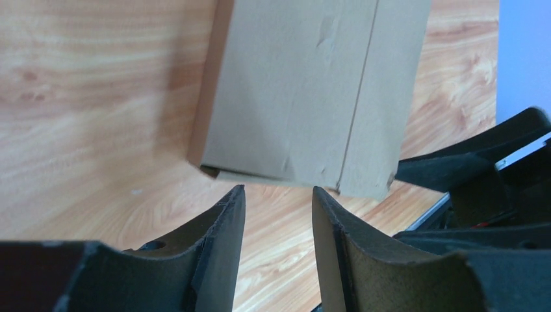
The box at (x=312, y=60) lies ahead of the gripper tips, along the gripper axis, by 84 millimetres.
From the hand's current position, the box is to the right.
